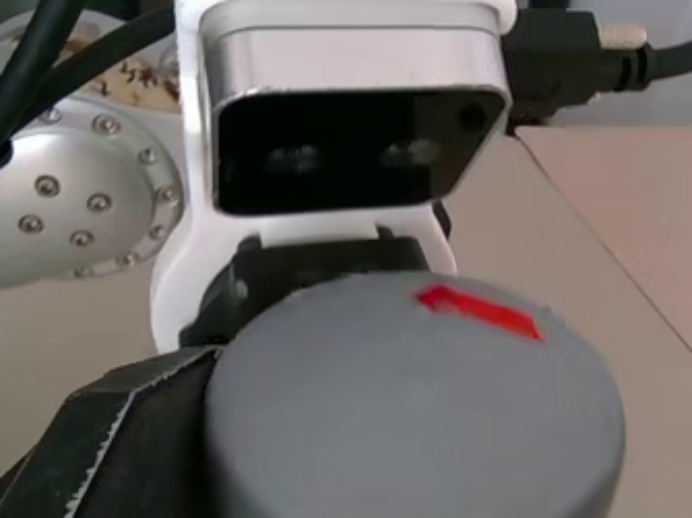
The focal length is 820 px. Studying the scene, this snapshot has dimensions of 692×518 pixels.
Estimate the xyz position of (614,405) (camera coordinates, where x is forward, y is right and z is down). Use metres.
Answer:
(0.088, 0.029, 0.016)

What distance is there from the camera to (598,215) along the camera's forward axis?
0.576 m

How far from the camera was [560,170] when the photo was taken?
635 millimetres

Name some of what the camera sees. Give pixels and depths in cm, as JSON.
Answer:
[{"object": "grey lid", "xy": [412, 407], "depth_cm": 8.6}]

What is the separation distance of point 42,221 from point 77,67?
0.087m

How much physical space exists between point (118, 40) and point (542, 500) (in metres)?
0.101

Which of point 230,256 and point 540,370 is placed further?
point 230,256

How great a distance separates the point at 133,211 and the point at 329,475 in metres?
0.156

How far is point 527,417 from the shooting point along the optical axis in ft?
0.277

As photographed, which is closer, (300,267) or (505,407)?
(505,407)

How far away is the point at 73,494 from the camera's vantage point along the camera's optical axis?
0.065m

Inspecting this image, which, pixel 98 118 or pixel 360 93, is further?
pixel 98 118

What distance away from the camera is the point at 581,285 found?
19.72 inches

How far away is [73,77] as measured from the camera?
13.7cm

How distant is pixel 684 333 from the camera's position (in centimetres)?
46.2

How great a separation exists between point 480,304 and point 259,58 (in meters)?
0.041

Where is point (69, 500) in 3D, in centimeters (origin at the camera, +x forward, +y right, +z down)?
(6.4, -2.1, 1.9)

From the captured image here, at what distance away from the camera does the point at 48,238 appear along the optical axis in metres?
0.218
